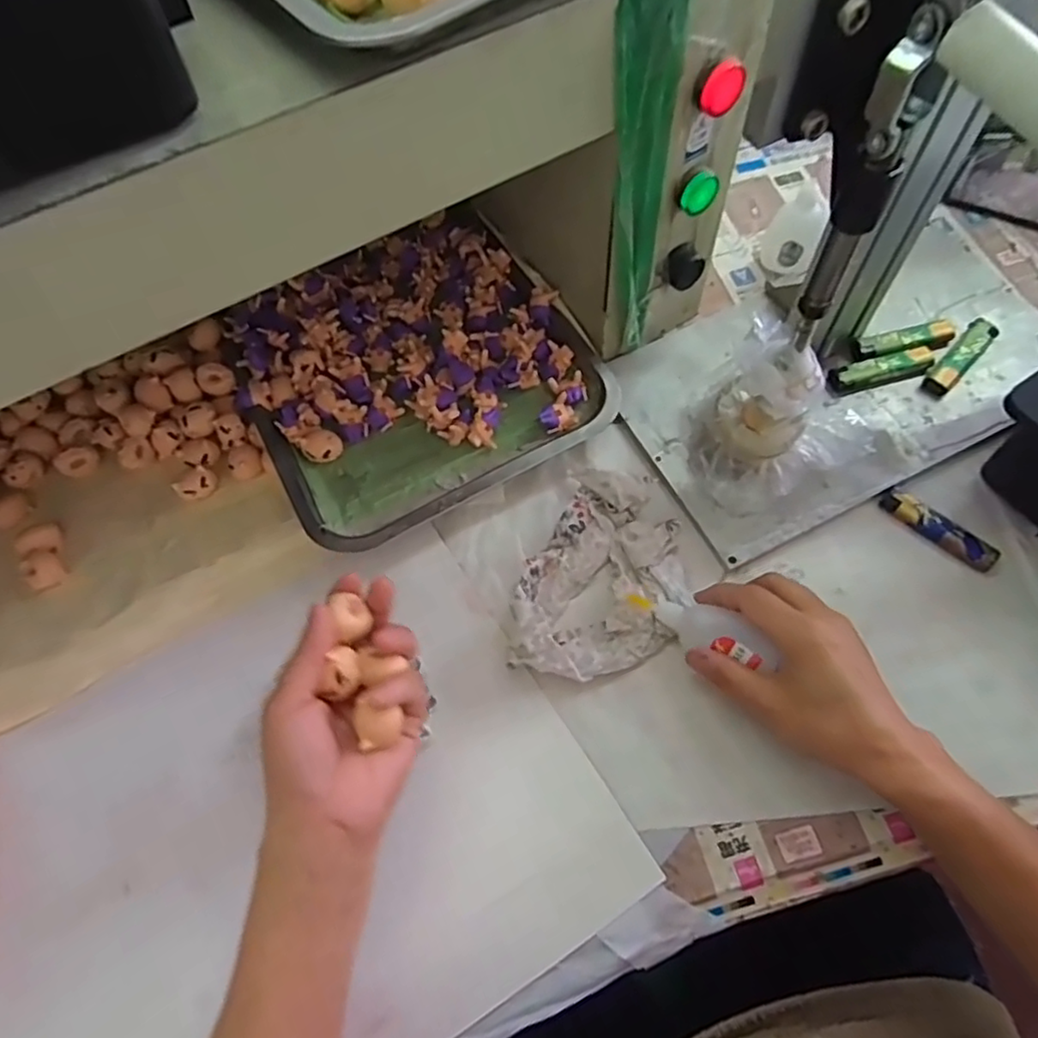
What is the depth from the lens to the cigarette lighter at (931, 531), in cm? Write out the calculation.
Edge pixels: (881, 494), (995, 565)
Real size across the line of sight ≈ 9.6 cm
Size in pixels = √((995 − 881)² + (565 − 494)²) = 134 px
Focal length ≈ 640 px
Distance from the camera = focal length × real size ÷ size in pixels = 640 × 9.6 ÷ 134 = 45.9 cm
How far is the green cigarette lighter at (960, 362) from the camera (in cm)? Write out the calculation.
Edge pixels: (990, 322), (928, 394)
Real size across the line of sight ≈ 7.6 cm
Size in pixels = √((990 − 928)² + (394 − 322)²) = 95 px
Distance from the camera = focal length × real size ÷ size in pixels = 640 × 7.6 ÷ 95 = 51.2 cm
